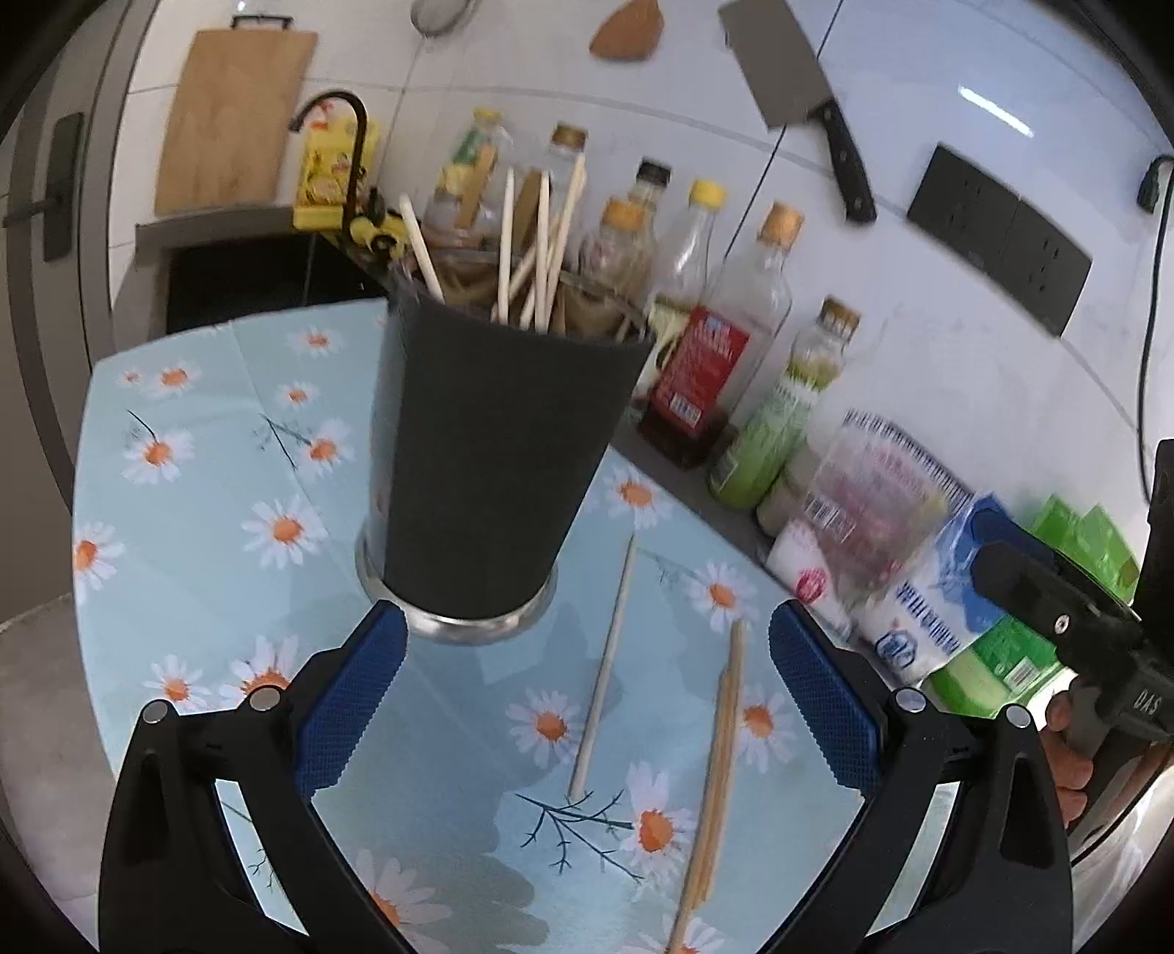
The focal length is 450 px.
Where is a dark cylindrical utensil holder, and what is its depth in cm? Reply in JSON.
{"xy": [491, 422], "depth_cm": 14.5}
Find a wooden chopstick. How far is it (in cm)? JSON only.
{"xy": [719, 773], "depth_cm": 19.6}
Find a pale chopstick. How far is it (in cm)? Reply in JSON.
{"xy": [629, 558], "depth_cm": 30.3}
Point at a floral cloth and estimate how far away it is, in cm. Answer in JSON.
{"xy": [221, 505], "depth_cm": 20.8}
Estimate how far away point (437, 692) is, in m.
0.19
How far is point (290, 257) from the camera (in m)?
0.64
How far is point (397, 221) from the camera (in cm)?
66.2
